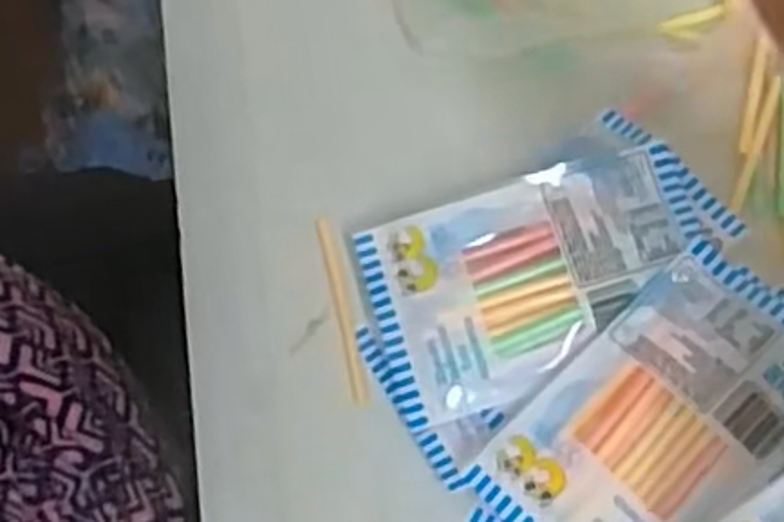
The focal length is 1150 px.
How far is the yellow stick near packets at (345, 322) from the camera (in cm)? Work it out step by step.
Edge pixels: (326, 219), (362, 403)
Physical span ~ 6.2 cm
Span in pixels = sqrt((362 - 326)**2 + (403 - 219)**2) = 187 px
Depth = focal length * physical span / span in pixels = 1150 * 6.2 / 187 = 38.1 cm
